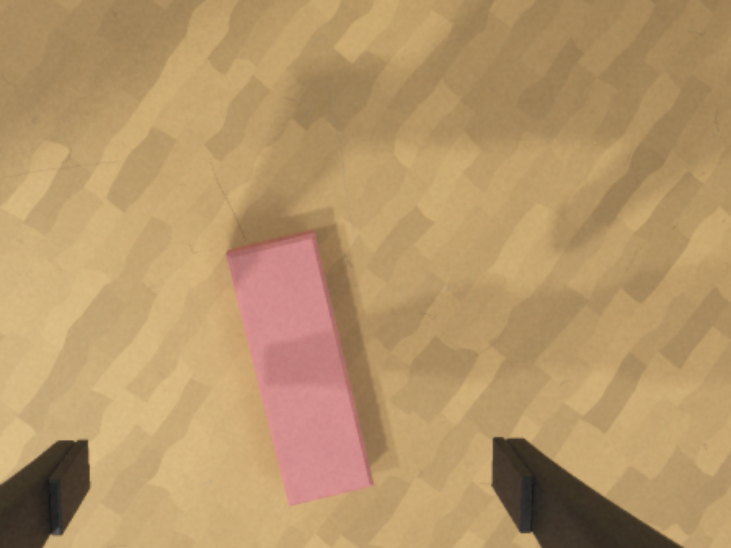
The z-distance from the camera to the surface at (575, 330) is 23.3 centimeters.
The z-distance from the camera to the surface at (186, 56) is 20.2 centimeters.
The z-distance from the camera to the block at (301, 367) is 20.7 centimeters.
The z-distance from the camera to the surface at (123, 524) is 22.1 centimeters.
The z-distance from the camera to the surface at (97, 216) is 20.5 centimeters.
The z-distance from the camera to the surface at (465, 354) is 22.9 centimeters.
